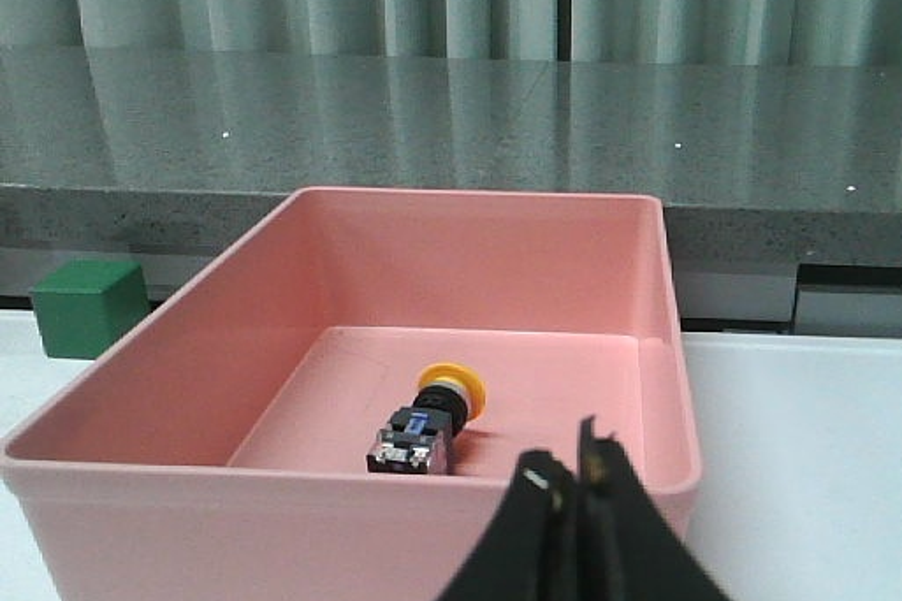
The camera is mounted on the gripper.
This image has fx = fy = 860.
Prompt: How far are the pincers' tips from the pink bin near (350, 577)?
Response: 0.211 meters

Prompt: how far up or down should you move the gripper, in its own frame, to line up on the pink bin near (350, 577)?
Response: Down: 0.132 meters

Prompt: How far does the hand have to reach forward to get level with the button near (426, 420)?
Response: 0.274 meters

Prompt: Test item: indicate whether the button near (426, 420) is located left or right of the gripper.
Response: Left

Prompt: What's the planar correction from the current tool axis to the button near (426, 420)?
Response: Left: 0.069 meters, then down: 0.144 meters

